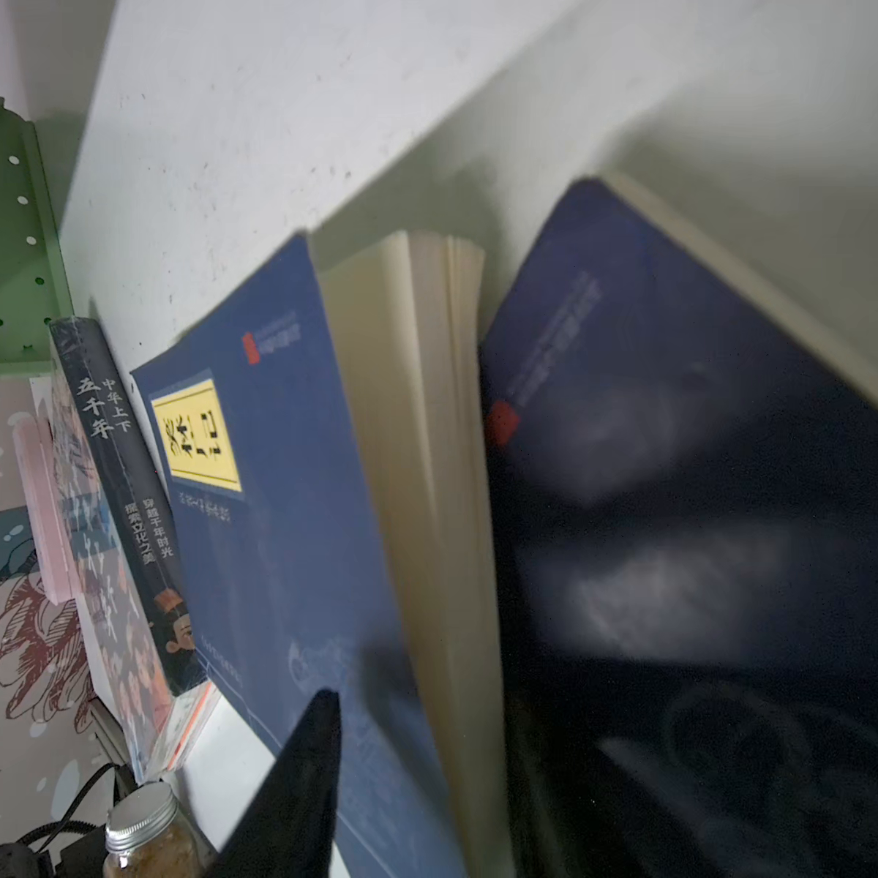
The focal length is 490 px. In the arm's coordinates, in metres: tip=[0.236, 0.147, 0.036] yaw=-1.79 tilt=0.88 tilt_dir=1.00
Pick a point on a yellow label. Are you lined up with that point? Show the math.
Yellow label: pixel (187, 410)
Going straight down, the gripper lands at: (416, 712)
Offset right in the image: about -0.096 m
Offset up in the image: about 0.044 m
Image right, in the arm's axes = (cos(yaw), sin(yaw)) = (cos(-1.79), sin(-1.79)) = (-0.217, -0.976)
Image up, in the arm's axes = (-sin(yaw), cos(yaw)) = (0.976, -0.217)
Move = offset right * image right + offset up * image up = -0.096 * (-0.217, -0.976) + 0.044 * (0.976, -0.217) = (0.064, 0.084) m
Target = tip + move = (0.236, 0.147) + (0.064, 0.084) = (0.300, 0.231) m
Distance to move = sqrt(0.064^2 + 0.084^2) = 0.106 m
Lined up (within 0.02 m)? 0.106 >= 0.02, so no
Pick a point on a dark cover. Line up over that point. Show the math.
Dark cover: pixel (666, 410)
Going straight down, the gripper lands at: (416, 712)
Offset right in the image: about 0.036 m
Offset up in the image: about 0.058 m
Image right, in the arm's axes = (cos(yaw), sin(yaw)) = (cos(-1.79), sin(-1.79)) = (-0.217, -0.976)
Image up, in the arm's axes = (-sin(yaw), cos(yaw)) = (0.976, -0.217)
Move = offset right * image right + offset up * image up = 0.036 * (-0.217, -0.976) + 0.058 * (0.976, -0.217) = (0.049, -0.048) m
Target = tip + move = (0.236, 0.147) + (0.049, -0.048) = (0.285, 0.099) m
Distance to move = sqrt(0.049^2 + (-0.048)^2) = 0.069 m
Lined up before moving (within 0.02 m)? 0.069 >= 0.02, so no
